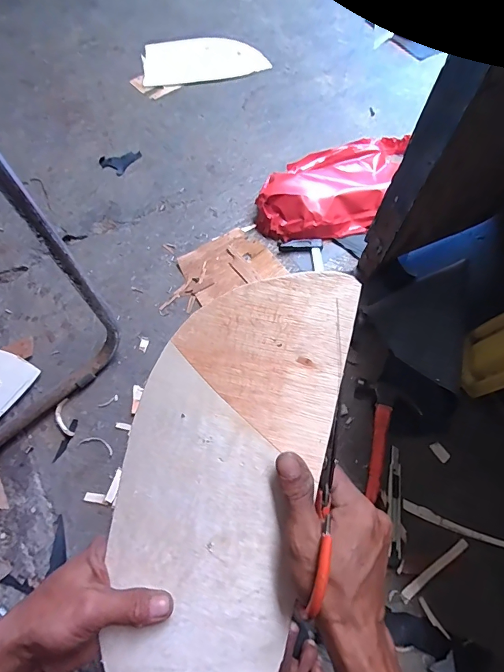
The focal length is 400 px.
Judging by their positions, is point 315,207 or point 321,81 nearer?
point 315,207

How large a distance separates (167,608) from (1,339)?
1.723 feet

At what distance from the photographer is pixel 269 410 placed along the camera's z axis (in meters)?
0.308

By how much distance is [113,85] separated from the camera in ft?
2.849

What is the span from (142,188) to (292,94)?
15.37 inches

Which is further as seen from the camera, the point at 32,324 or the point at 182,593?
the point at 32,324

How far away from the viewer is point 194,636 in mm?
323

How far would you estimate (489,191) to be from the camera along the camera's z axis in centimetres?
58.9

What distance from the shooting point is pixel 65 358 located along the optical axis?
25.29 inches

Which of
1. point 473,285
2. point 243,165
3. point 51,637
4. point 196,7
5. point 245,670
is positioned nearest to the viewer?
point 51,637

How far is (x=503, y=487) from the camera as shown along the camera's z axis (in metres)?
0.559

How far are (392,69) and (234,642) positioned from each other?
3.436 ft

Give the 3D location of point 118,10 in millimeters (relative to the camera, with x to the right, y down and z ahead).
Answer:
(-322, -788, 964)

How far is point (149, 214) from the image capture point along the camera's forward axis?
0.747 m

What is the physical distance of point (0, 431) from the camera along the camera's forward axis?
582mm

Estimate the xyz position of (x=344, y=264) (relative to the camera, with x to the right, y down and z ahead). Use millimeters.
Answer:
(165, -127, 709)

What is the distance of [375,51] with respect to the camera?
900 mm

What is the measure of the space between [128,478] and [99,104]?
0.844 m

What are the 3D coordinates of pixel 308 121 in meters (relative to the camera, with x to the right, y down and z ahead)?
(0.117, -0.444, 0.827)

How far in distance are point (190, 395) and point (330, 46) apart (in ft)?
3.164

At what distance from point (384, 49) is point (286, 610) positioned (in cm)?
108.1

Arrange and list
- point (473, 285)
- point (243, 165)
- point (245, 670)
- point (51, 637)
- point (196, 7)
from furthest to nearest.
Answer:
1. point (196, 7)
2. point (243, 165)
3. point (473, 285)
4. point (245, 670)
5. point (51, 637)

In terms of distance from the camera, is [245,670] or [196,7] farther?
[196,7]
